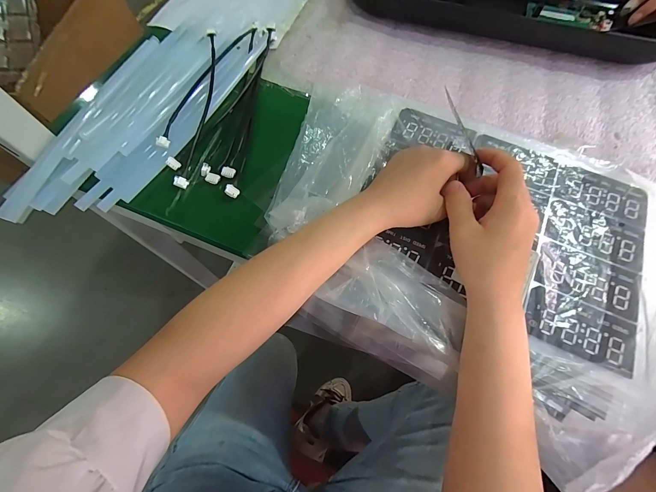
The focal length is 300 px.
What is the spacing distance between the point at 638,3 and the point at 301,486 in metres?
0.822

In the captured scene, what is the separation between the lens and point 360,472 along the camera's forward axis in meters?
0.436

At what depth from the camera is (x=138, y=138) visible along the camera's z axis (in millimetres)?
363

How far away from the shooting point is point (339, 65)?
1.349ft

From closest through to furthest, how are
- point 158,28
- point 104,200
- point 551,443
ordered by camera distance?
1. point 551,443
2. point 104,200
3. point 158,28

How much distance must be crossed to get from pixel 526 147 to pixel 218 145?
36.7 cm

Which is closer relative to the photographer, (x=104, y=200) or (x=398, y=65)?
(x=104, y=200)

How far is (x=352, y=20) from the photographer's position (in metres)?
0.450

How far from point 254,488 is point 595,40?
0.771 metres

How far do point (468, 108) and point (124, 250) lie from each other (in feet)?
3.682

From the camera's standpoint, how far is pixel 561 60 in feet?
1.386

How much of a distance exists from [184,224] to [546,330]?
1.248 ft

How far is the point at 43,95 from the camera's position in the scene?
3.000ft

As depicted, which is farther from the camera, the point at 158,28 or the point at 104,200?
the point at 158,28

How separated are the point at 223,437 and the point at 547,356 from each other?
43.6 centimetres

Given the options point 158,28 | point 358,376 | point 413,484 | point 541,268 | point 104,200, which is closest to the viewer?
point 541,268

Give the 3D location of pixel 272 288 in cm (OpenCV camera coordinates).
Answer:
(-4.9, 3.8, 26.8)

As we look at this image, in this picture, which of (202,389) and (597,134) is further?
(597,134)

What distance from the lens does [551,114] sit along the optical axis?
37.6cm

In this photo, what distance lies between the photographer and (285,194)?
34.7 cm

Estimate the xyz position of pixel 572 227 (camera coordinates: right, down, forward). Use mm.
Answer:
(255, -19, 315)

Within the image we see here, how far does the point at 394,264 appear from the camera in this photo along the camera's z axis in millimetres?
295

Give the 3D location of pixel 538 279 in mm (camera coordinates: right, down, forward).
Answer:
(204, 32, 293)
